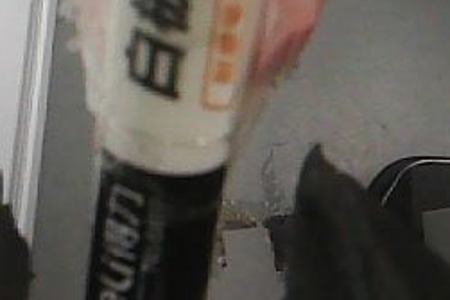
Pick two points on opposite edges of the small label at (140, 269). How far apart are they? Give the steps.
Real span ≈ 1.4 cm
Endpoints: (91, 263), (206, 279)
Apparent span = √((206 − 91)² + (279 − 263)²) = 116 px
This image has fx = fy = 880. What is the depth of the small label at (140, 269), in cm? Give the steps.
Distance from the camera = focal length × real span / apparent span = 880 × 1.4 / 116 = 10.6 cm
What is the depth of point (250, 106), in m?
0.101
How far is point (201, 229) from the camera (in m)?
0.101
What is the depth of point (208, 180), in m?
0.098
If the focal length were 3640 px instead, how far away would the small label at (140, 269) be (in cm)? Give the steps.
Distance from the camera = focal length × real span / apparent span = 3640 × 1.4 / 116 = 43.9 cm
